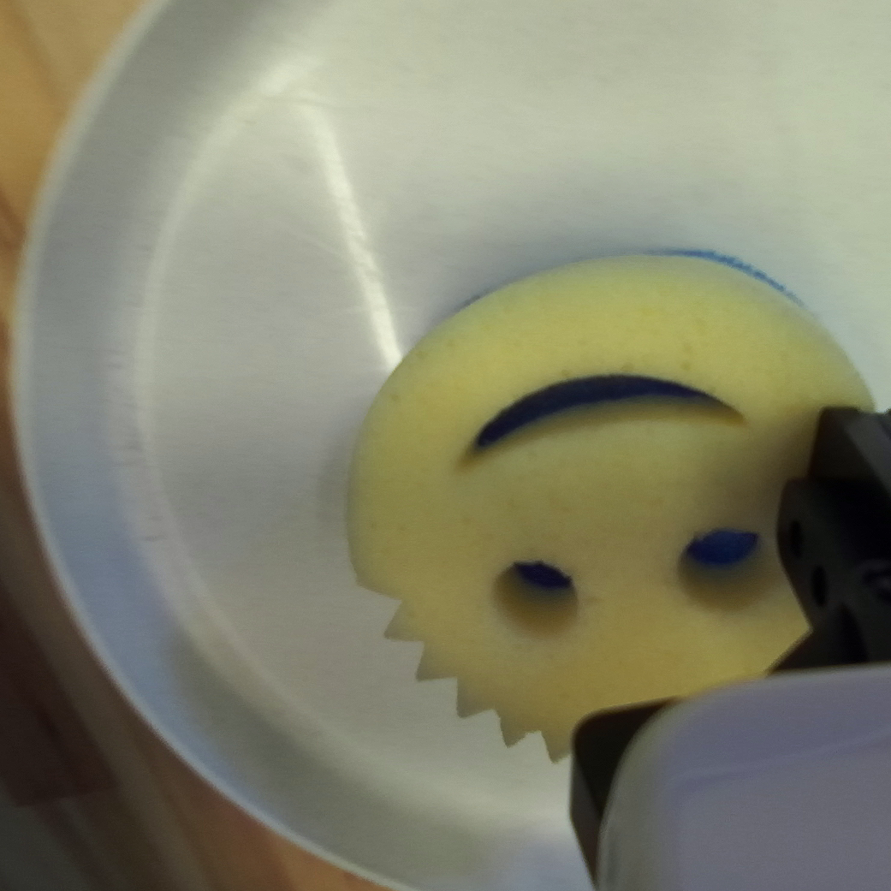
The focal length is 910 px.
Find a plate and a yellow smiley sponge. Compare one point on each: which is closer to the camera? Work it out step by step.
Plate: pixel (222, 359), depth ≈ 20.4 cm
Yellow smiley sponge: pixel (635, 472), depth ≈ 16.1 cm
Depths: 16.1 < 20.4
Closer: yellow smiley sponge
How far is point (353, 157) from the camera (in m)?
0.185
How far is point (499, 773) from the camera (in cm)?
24.6
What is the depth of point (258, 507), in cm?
21.8
